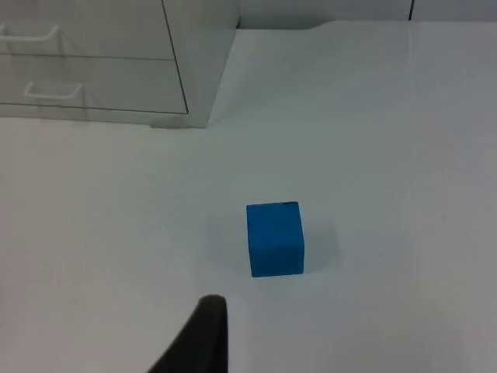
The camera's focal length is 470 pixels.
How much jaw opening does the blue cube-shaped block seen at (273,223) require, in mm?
Somewhere near 47 mm.
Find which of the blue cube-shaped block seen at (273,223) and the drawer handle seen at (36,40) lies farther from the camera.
the drawer handle
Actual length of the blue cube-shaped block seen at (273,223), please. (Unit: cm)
around 6.7 cm
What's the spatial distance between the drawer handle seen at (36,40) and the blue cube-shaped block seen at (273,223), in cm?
Just about 32.9 cm.
